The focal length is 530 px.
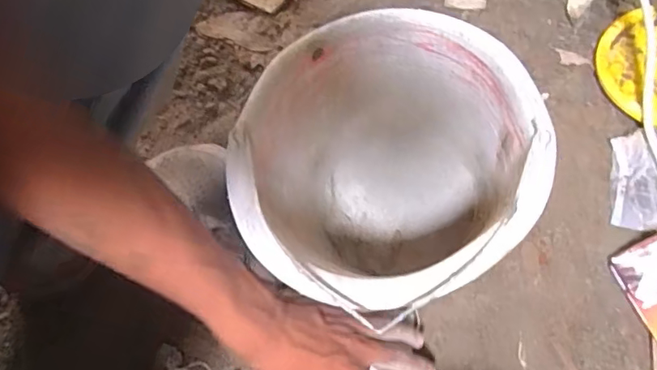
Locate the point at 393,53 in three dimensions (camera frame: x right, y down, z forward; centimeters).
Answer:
(6.2, -12.4, 48.9)

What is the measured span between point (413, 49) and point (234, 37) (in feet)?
0.970

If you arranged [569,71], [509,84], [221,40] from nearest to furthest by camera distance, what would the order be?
[509,84] < [569,71] < [221,40]

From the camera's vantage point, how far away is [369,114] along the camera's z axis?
0.542 meters

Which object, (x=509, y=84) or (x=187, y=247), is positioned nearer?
(x=187, y=247)

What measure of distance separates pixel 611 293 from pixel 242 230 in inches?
13.90

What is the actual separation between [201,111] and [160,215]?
330 millimetres

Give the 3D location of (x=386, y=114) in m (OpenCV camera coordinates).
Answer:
(0.062, -0.073, 0.542)

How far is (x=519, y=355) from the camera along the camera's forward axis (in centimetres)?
48.7

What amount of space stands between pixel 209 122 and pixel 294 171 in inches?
7.80

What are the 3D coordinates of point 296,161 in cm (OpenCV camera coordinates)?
(-2.7, -2.3, 49.6)

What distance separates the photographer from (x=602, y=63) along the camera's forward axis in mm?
590

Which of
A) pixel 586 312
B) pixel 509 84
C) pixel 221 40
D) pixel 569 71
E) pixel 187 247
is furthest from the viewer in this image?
pixel 221 40

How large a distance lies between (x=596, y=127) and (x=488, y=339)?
0.266 meters

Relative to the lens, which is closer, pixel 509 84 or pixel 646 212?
pixel 509 84

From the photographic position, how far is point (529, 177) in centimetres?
37.1

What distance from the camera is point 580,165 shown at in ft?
1.795

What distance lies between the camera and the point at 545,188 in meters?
0.378

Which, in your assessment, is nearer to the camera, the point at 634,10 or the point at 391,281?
the point at 391,281

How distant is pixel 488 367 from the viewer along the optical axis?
489 mm

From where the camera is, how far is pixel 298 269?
0.374 meters

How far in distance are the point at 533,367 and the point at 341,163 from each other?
0.273 m

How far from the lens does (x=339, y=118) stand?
0.534 metres
